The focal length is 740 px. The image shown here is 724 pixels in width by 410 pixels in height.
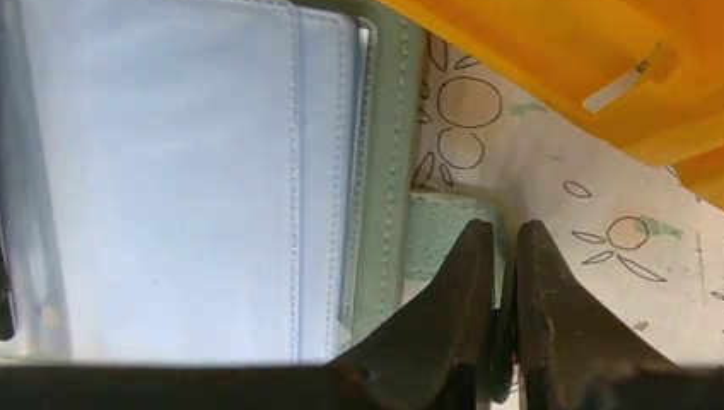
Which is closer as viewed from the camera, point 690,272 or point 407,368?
point 407,368

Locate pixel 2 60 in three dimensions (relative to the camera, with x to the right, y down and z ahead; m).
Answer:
(-0.068, -0.028, 0.156)

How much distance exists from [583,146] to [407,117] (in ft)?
0.116

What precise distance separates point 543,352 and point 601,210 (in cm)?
7.3

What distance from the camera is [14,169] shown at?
0.166m

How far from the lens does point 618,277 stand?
0.501 feet

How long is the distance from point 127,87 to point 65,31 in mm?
15

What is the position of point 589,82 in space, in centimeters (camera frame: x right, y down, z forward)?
(3.2, -1.7, 10.1)

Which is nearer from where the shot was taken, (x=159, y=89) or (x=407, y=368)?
(x=407, y=368)

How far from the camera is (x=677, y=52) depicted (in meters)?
0.085

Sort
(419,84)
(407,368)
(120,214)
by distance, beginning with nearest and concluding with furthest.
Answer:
(407,368), (419,84), (120,214)

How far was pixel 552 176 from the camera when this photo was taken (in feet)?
0.482

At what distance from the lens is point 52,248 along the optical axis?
17.2cm

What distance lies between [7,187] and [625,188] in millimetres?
127

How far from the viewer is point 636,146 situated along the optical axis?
10.3 centimetres

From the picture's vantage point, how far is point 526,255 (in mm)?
119

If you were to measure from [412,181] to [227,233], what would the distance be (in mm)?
39

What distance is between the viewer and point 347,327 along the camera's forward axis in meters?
0.164

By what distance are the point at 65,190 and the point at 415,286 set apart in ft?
0.243

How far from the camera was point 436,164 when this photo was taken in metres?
0.152

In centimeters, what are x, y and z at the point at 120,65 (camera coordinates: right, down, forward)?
(-4.5, -2.7, 15.1)

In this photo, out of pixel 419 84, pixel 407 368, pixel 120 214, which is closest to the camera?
pixel 407 368

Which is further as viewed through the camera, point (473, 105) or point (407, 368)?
point (473, 105)
